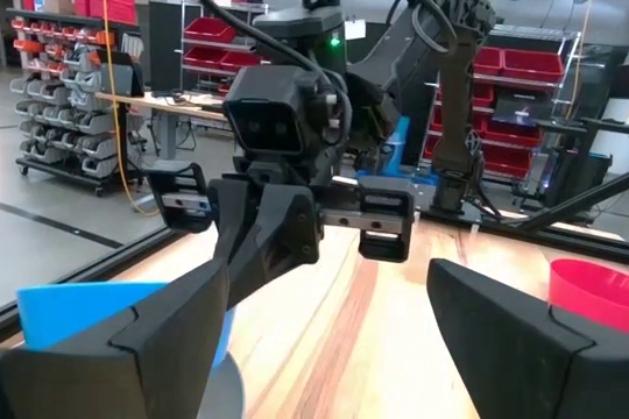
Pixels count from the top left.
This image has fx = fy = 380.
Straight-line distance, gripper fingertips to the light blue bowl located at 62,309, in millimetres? 122 mm
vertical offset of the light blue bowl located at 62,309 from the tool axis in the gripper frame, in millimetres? 37 mm down
